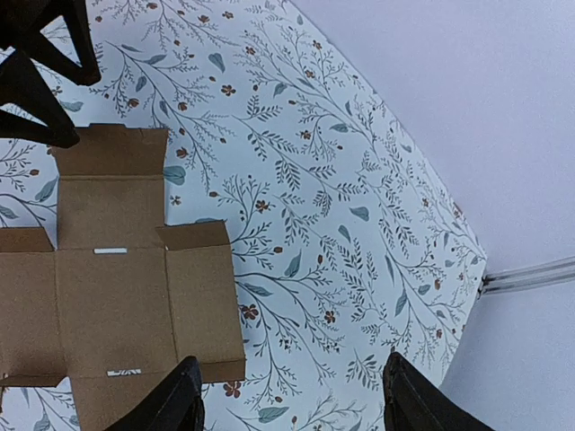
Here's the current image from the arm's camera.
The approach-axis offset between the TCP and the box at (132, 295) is 11.9 centimeters.
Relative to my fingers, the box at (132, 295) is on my left.
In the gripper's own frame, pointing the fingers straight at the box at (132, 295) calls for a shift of 13.4 centimeters to the left and 7.3 centimeters down.
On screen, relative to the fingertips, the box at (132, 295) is higher.
